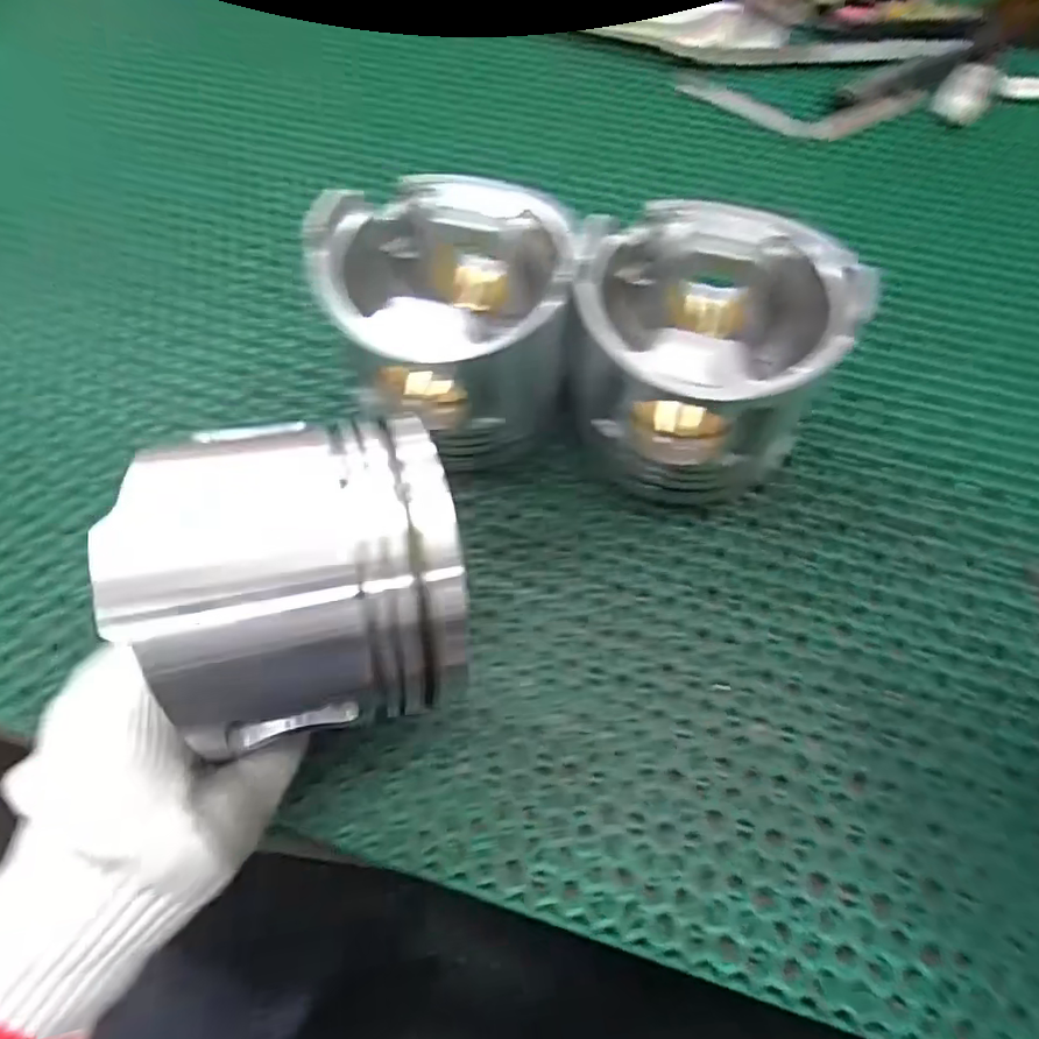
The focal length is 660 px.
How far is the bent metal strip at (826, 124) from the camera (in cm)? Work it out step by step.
Edge pixels: (677, 91), (921, 104)
True span ≈ 17.3 cm
Span in pixels = √((921 − 677)² + (104 − 91)²) = 244 px
Distance = focal length × true span / span in pixels = 660 × 17.3 / 244 = 46.8 cm
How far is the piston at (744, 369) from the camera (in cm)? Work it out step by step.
Edge pixels: (572, 311), (876, 311)
True span ≈ 14.1 cm
Span in pixels = 876 − 572 = 304 px
Distance = focal length × true span / span in pixels = 660 × 14.1 / 304 = 30.6 cm
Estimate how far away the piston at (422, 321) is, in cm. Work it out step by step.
Edge pixels: (453, 174), (453, 467)
True span ≈ 14.0 cm
Span in pixels = 467 − 174 = 293 px
Distance = focal length × true span / span in pixels = 660 × 14.0 / 293 = 31.5 cm
